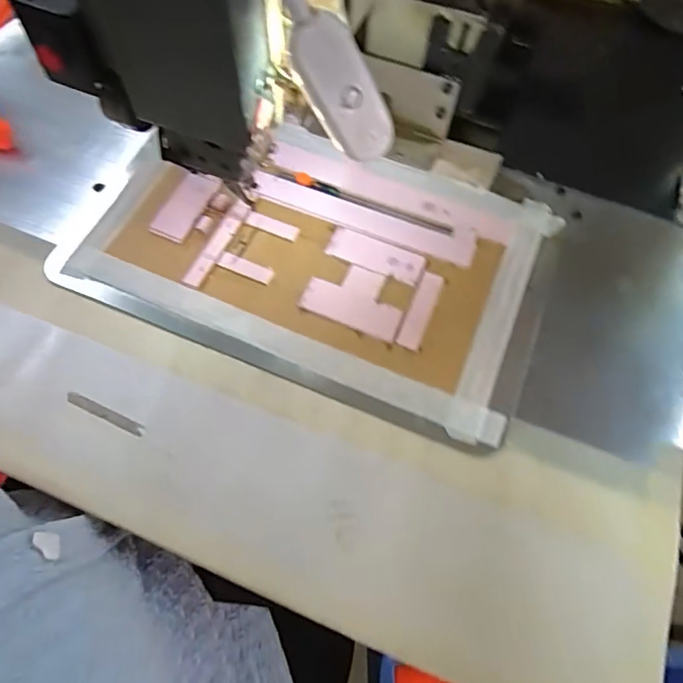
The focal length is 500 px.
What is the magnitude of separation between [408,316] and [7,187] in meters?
0.367

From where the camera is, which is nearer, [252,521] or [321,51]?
[321,51]

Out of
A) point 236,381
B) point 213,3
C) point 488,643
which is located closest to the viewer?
point 213,3

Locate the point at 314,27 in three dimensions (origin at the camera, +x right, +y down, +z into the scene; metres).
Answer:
(-0.012, -0.147, 0.234)

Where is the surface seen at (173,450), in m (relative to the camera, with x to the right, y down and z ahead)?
(-0.116, 0.075, 0.344)

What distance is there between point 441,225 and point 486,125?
14.2 centimetres

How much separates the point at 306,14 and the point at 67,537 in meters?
0.305

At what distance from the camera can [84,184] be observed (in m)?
0.445

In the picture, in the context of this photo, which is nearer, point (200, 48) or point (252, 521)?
point (200, 48)

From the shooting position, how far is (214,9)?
0.233 meters

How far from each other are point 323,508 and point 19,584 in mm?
169

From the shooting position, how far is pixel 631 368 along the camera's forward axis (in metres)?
0.400

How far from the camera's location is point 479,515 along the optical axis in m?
0.338

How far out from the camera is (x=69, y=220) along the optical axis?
1.406 ft

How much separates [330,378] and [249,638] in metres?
0.248

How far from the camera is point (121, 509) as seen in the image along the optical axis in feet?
1.067

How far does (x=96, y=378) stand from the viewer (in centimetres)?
36.8

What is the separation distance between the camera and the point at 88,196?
0.442 meters

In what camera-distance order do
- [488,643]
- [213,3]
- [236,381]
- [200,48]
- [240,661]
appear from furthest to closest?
[240,661] > [236,381] > [488,643] > [200,48] > [213,3]

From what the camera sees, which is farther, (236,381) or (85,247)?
(85,247)

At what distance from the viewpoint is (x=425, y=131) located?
0.468 meters

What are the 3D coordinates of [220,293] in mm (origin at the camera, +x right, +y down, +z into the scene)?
(-96, -38, 398)

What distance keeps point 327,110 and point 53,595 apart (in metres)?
0.277
